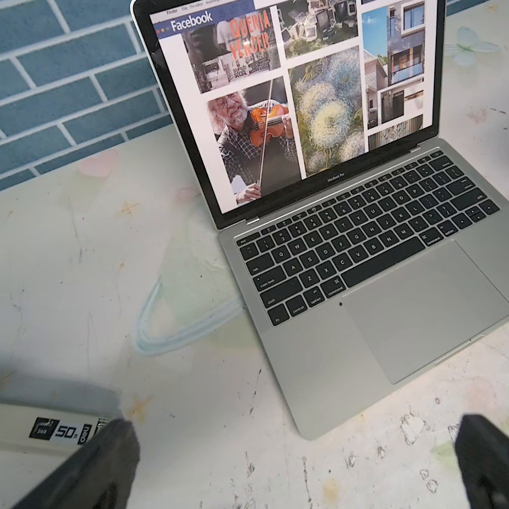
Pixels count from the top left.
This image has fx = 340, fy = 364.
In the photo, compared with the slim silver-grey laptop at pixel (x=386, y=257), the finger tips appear lower.
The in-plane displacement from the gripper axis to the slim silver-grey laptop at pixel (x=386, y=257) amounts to 9cm right and 9cm down.
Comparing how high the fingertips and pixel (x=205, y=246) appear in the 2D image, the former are lower.
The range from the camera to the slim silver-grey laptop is 35cm.
